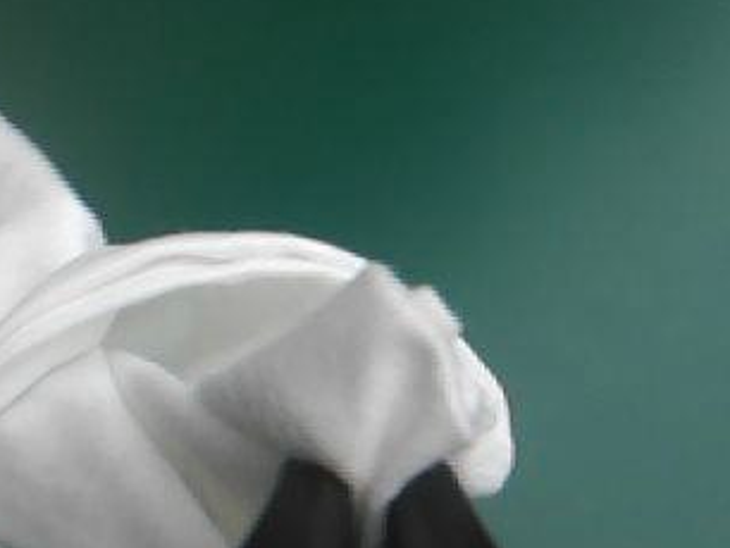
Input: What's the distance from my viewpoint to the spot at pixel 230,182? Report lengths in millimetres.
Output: Roughly 535 mm from the viewpoint.
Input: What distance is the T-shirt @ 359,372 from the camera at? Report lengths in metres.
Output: About 0.120 m.
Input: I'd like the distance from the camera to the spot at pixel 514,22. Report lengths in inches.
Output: Somewhere near 24.1 in.
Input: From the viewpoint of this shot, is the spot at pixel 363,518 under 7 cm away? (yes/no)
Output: No
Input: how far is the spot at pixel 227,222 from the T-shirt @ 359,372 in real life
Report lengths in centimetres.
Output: Somewhere around 40.9 cm.
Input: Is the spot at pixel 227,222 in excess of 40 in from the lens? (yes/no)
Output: No
